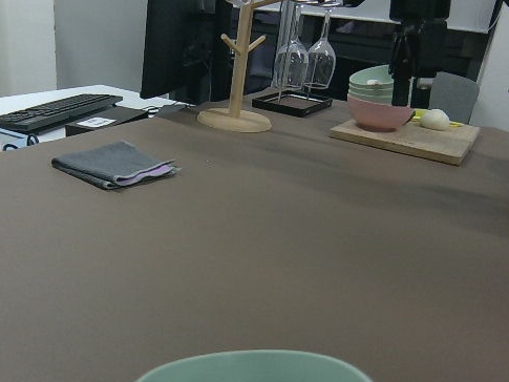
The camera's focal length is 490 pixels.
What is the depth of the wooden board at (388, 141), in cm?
93.0
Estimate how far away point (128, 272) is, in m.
0.425
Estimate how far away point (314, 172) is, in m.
0.733
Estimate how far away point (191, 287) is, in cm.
41.3
